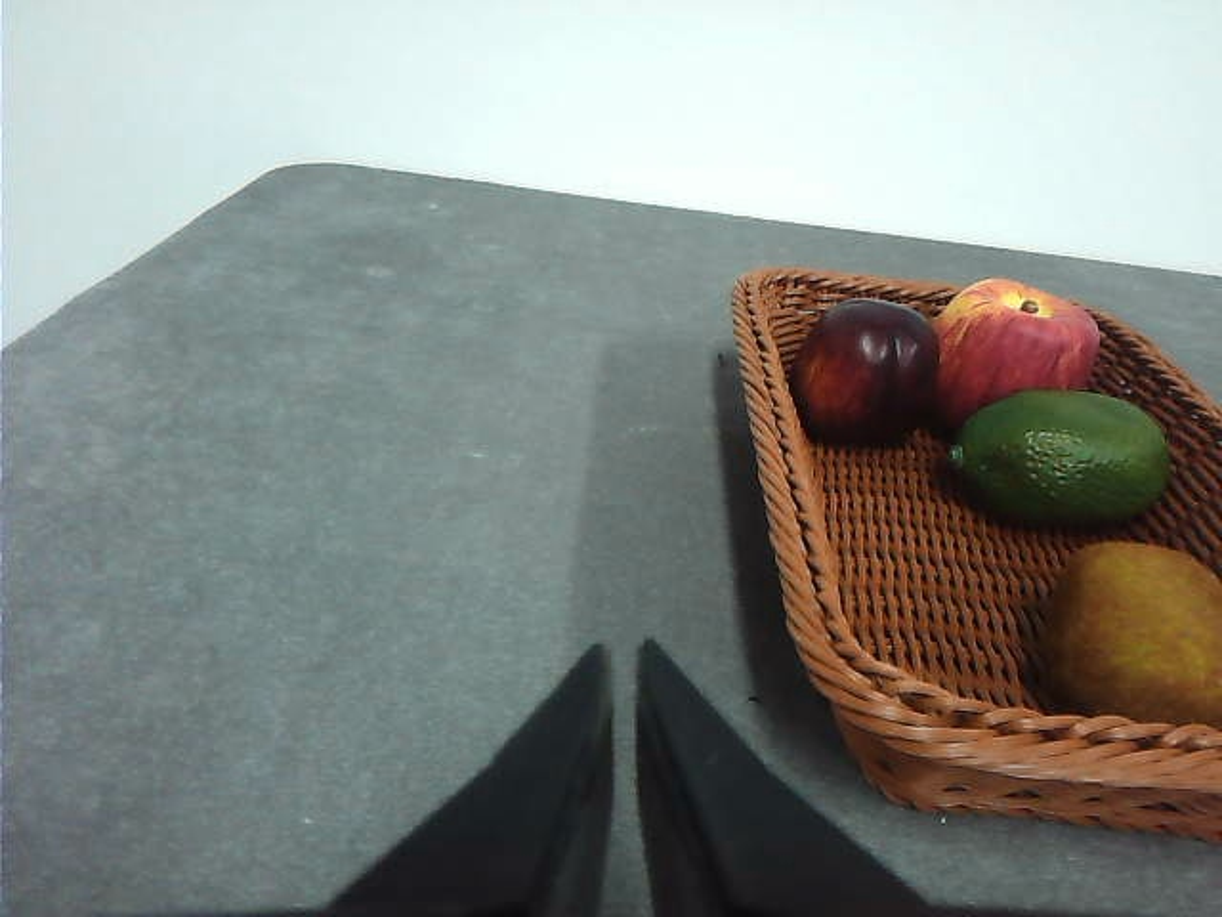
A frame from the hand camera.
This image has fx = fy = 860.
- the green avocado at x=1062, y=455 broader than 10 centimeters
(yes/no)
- no
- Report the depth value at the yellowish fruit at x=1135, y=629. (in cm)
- 24.7 centimeters
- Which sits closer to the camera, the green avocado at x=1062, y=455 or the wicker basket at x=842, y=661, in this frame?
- the wicker basket
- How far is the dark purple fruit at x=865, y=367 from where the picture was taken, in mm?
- 366 millimeters
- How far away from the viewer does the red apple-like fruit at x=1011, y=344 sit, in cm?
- 36.6 centimeters
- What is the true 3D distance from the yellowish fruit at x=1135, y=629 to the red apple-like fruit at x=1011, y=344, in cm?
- 15.5 centimeters
